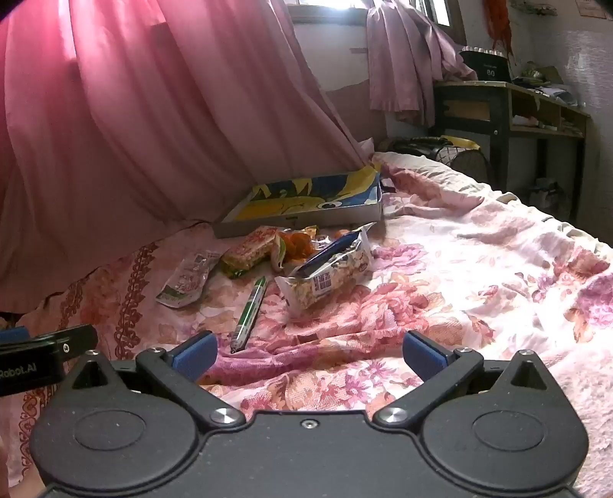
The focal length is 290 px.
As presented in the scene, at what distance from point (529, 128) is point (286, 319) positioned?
104.7cm

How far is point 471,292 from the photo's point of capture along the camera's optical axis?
0.333 m

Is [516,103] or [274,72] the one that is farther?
[516,103]

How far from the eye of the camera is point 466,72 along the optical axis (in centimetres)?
69.0

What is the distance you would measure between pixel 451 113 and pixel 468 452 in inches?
44.41

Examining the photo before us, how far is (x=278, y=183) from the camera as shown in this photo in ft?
2.563

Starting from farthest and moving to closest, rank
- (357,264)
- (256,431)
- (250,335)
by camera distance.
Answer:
(357,264) → (250,335) → (256,431)

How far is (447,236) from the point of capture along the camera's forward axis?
0.470 metres

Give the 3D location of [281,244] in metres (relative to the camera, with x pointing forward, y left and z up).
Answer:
(0.415, 0.040, 0.029)

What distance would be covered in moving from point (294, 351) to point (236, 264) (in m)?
0.203

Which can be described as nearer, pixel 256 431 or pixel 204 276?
pixel 256 431

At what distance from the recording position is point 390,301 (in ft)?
1.162

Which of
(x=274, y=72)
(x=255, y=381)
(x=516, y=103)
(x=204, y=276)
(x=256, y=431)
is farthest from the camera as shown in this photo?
(x=516, y=103)

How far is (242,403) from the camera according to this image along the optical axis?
254 millimetres

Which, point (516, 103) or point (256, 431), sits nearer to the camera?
point (256, 431)

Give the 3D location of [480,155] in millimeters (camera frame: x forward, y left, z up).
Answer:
(660, -482, 307)

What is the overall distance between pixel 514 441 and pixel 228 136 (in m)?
0.767

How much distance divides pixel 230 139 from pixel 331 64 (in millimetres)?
444

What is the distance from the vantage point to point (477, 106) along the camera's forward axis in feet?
2.386

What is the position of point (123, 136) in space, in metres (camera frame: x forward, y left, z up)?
(0.542, 0.454, 0.312)

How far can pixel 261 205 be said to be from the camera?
0.730m

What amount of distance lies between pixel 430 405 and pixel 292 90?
2.397 ft

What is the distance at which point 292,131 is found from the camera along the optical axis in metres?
0.711
